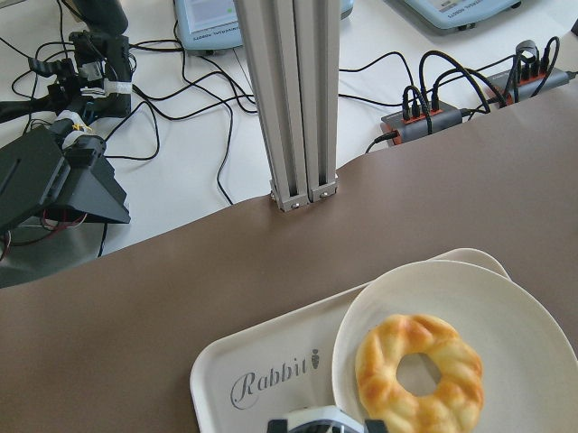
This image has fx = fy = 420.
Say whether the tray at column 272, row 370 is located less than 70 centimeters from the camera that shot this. yep
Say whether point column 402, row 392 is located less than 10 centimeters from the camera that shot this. nope
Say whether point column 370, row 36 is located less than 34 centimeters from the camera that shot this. nope
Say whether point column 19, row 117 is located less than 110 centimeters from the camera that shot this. yep
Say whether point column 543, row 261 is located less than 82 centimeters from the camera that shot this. yep
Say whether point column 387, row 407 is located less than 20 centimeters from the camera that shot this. nope
